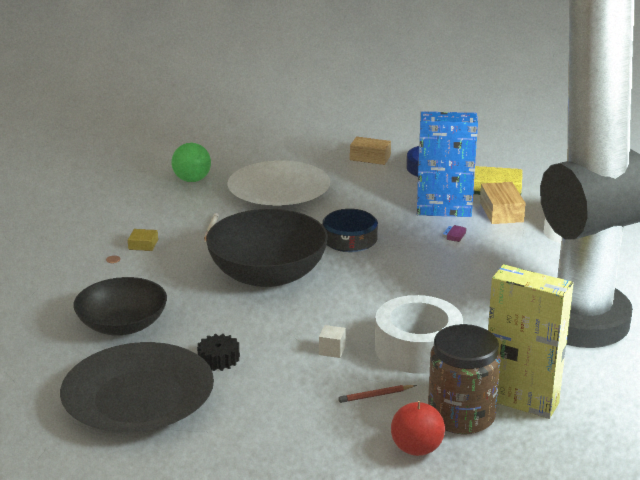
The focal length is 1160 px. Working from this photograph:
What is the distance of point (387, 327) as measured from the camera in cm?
147.6

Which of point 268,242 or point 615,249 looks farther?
point 268,242

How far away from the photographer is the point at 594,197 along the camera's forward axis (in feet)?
4.65

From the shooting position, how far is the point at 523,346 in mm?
1359

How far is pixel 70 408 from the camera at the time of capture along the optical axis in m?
1.38

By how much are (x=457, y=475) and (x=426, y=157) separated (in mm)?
640

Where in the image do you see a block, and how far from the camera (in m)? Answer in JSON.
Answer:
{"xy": [142, 239], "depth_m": 1.745}

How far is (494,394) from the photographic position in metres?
1.35

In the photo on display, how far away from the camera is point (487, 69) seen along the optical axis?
243.6 centimetres

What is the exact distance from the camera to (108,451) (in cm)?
133.6

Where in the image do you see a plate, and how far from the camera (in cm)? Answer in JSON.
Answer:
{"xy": [278, 182], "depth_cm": 195.1}

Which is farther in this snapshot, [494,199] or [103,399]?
[494,199]

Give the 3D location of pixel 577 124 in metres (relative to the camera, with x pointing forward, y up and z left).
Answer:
(1.423, 0.142, -0.317)

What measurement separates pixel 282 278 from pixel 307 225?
0.459 ft

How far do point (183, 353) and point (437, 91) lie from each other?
104.3 centimetres

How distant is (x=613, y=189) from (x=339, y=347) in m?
0.40

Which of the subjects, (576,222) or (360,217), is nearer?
(576,222)

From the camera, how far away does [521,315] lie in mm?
1341

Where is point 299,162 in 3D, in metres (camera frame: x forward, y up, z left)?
(1.988, 0.133, 0.035)
